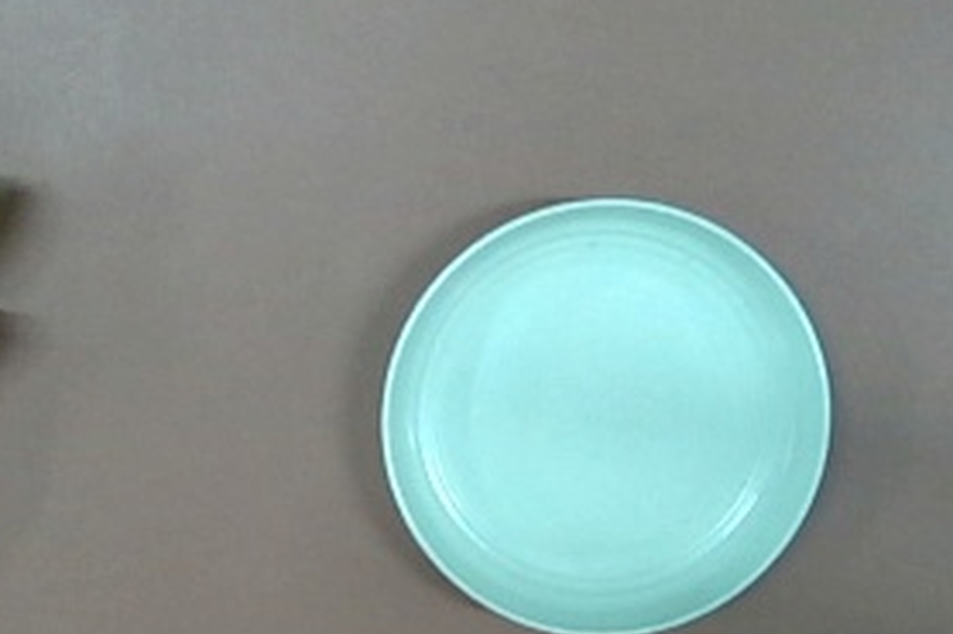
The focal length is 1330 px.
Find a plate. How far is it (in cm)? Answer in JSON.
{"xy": [601, 416], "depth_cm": 61.1}
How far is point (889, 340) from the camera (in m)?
0.61
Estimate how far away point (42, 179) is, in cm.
60.4
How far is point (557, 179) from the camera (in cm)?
59.9
